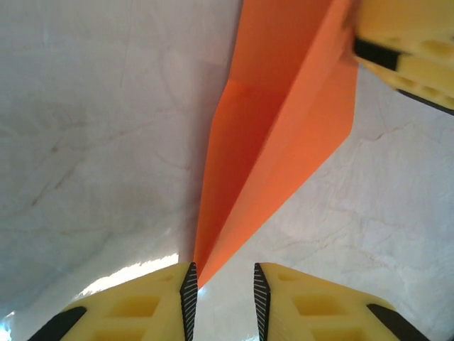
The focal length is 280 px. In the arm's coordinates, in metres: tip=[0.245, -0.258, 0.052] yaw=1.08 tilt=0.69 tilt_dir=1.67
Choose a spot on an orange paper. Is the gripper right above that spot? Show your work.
Orange paper: pixel (278, 76)
Where the gripper would land: (179, 246)
Gap right in the image ≈ 0.031 m
Gap up in the image ≈ 0.070 m
Image right, in the arm's axes = (cos(yaw), sin(yaw)) = (cos(1.08), sin(1.08)) = (0.471, 0.882)
Image up, in the arm's axes = (-sin(yaw), cos(yaw)) = (-0.882, 0.471)
Move = gap right × image right + gap up × image up = 0.031 × (0.471, 0.882) + 0.070 × (-0.882, 0.471) = (-0.047, 0.060) m
Goal = tip + move = (0.245, -0.258) + (-0.047, 0.060) = (0.198, -0.198) m
Distance to move = √((-0.047)² + 0.060²) = 0.076 m
Lined up (within 0.02 m)? 0.076 ≥ 0.02, so no
